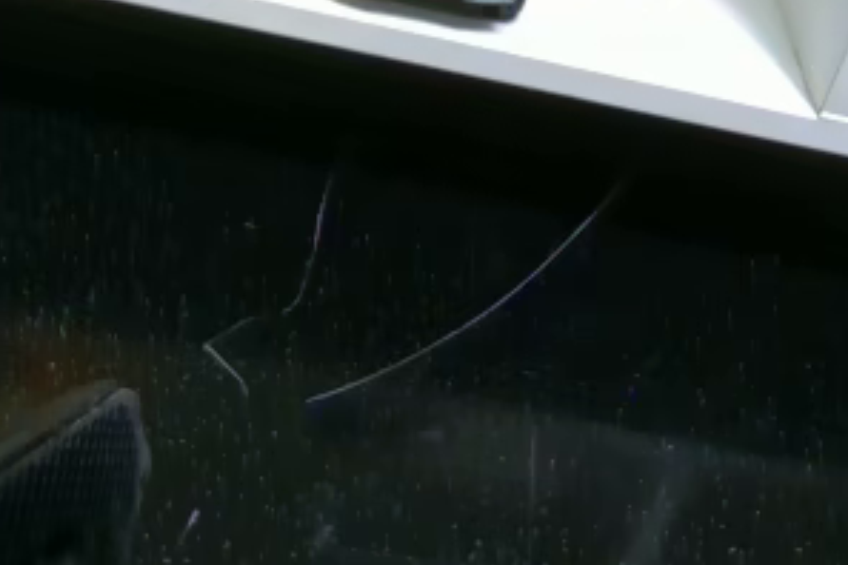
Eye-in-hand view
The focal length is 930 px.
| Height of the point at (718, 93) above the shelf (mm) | 0 |
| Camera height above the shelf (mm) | 144 |
